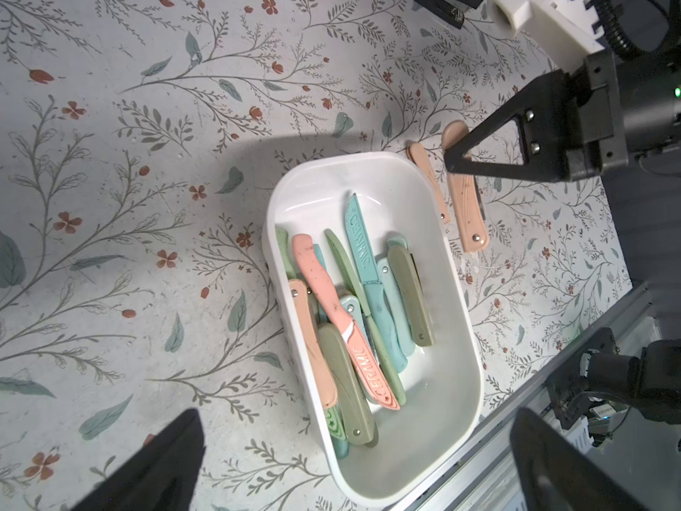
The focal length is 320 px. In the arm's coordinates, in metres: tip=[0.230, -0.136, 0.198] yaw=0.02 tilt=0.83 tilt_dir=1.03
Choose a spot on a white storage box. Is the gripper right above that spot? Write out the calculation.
White storage box: at (423, 431)
Where the gripper would land: (240, 357)
Error right in the picture ≈ 0.162 m
Error up in the picture ≈ -0.069 m
Picture right, in the arm's axes = (cos(yaw), sin(yaw)) = (cos(0.02), sin(0.02)) = (1.000, 0.020)
Picture up, in the arm's axes = (-sin(yaw), cos(yaw)) = (-0.020, 1.000)
Move = error right × picture right + error up × picture up = 0.162 × (1.000, 0.020) + (-0.069) × (-0.020, 1.000) = (0.163, -0.066) m
Target = tip + move = (0.230, -0.136) + (0.163, -0.066) = (0.393, -0.202) m
Length of the move = √(0.163² + (-0.066)²) = 0.176 m
Lined up (within 0.02 m)? 0.176 ≥ 0.02, so no
